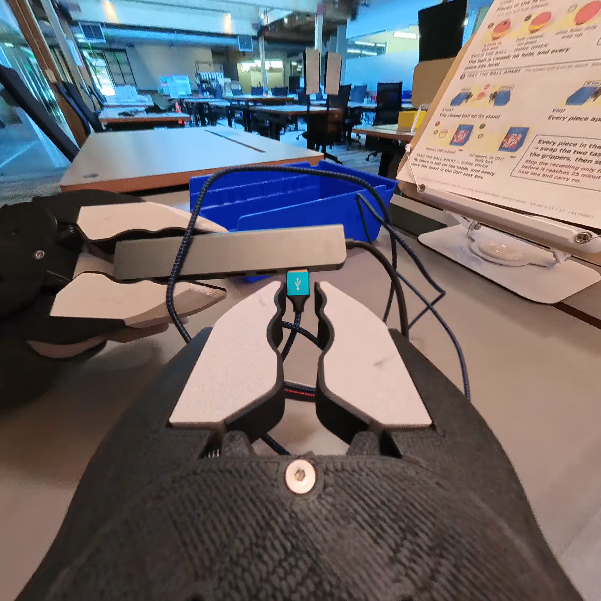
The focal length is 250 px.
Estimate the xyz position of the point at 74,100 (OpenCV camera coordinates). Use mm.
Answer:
(-1946, -1727, 2175)

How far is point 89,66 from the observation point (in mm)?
4758

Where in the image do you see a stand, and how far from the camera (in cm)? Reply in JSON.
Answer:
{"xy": [520, 136], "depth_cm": 29.9}

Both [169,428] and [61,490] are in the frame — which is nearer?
[169,428]

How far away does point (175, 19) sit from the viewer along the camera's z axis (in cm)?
486.2

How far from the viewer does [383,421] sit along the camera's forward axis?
6.4cm

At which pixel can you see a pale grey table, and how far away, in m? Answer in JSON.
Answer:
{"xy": [487, 374], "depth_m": 0.248}

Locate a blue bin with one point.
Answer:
(292, 201)

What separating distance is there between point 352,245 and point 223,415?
118 millimetres

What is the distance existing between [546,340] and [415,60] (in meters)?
6.847

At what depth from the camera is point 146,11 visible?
468.9 cm

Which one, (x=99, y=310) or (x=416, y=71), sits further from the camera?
(x=416, y=71)

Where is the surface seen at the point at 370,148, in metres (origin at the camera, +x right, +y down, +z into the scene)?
(0.579, -1.254, 2.085)

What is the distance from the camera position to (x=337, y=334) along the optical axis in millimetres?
92

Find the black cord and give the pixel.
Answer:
(388,268)

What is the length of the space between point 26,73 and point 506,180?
22.407 feet

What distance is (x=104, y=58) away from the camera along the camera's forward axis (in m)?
4.868

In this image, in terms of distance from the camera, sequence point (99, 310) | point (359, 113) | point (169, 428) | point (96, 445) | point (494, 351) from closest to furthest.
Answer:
point (169, 428) < point (99, 310) < point (96, 445) < point (494, 351) < point (359, 113)

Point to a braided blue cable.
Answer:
[292, 170]

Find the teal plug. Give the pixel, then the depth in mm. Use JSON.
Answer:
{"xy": [296, 283], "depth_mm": 136}

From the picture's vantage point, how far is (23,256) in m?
0.144

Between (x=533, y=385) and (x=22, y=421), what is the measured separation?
45.4 cm

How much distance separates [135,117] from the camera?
2.273 meters
